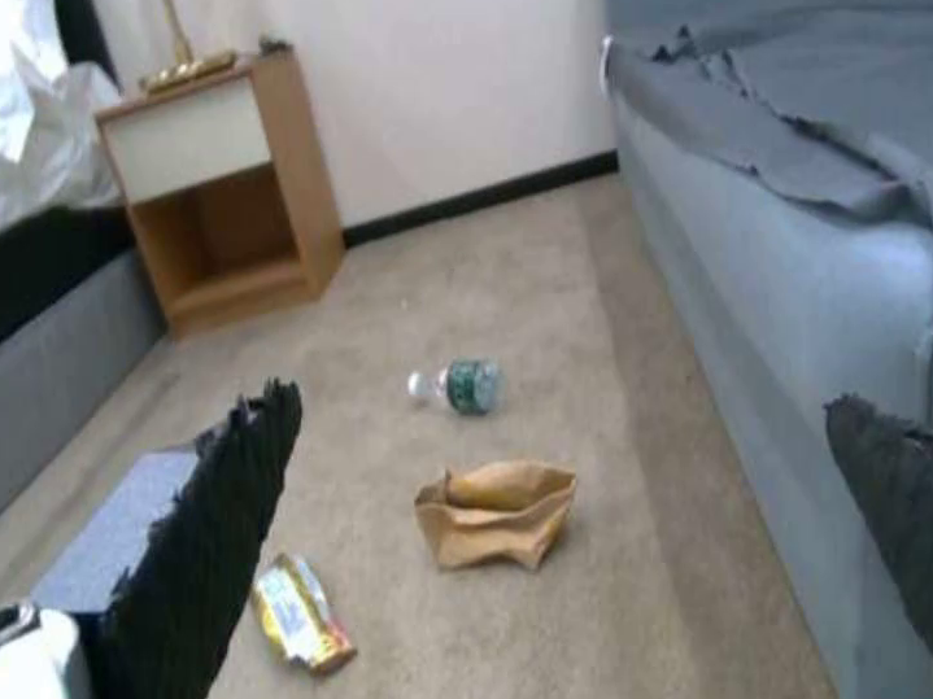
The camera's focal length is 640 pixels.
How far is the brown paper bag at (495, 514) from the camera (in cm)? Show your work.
Physical span ≈ 17.0 cm
Endpoints: (416, 513), (566, 515)
Span in the image = √((566 − 416)² + (515 − 513)²) = 150 px
Depth = focal length × physical span ÷ span in the image = 640 × 17.0 ÷ 150 = 72.5 cm
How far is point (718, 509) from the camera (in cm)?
72.2
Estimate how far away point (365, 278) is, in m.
1.653
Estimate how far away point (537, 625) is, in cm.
66.0
